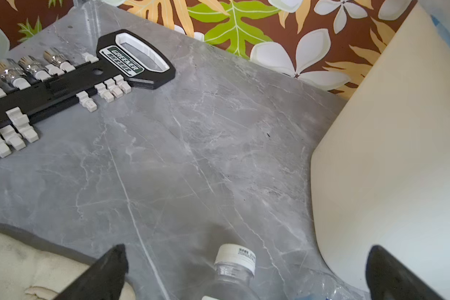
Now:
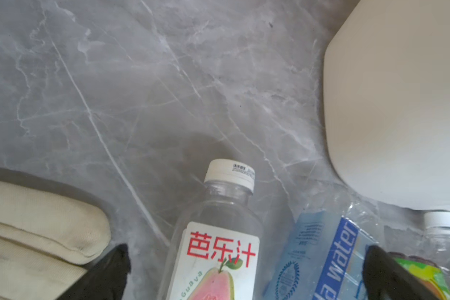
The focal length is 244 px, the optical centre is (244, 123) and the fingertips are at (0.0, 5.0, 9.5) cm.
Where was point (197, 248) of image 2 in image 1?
out of view
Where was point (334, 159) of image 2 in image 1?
[321, 249]
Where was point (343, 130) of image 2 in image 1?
[326, 223]
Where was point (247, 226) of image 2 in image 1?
out of view
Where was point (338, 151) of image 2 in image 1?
[324, 240]
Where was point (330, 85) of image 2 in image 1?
[316, 185]
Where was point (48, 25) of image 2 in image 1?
[106, 134]
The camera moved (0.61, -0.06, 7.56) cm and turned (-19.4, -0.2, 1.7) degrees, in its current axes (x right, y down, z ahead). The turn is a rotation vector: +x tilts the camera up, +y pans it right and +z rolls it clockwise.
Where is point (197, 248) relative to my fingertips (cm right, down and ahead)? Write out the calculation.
In image 1: out of view, so can't triangulate
Estimated depth ≈ 15.7 cm
Right of the camera ≈ -3.0 cm
Down from the camera ≈ 7.5 cm
From the fingertips = (right, down, depth) − fingertips = (-3.0, 7.5, 15.7) − (0.0, 5.0, 9.5) = (-3.0, 2.5, 6.2) cm
Between the fingers? no
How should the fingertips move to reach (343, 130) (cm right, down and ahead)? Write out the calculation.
In image 1: (326, 223)
Lens distortion: small
With the camera's turn undone = (326, 223) rotated by (19.4, 0.2, -1.7) degrees = (323, 133)
Parallax in x = 323 − 343 = -20 px
Pixels from centre = 323 − 244 = 79 px
Depth = (focal length × move right − pixels from centre × move ahead) / parallax = (244 × 0.61 − 79 × 7.56) / (-20) = (148.84 − 597.24) / (-20) = -448.4 / (-20) = 22.4 cm
Right of the camera = (x − centre x) × depth / focal length = (343 − 244) × 22.4 / 244 = 9.1 cm
Down from the camera = (y − centre y) × depth / focal length = (130 − 123) × 22.4 / 244 = 0.6 cm
From the fingertips = (right, down, depth) − fingertips = (9.1, 0.6, 22.4) − (0.0, 5.0, 9.5) = (9.1, -4.4, 12.9) cm
Between the fingers? no
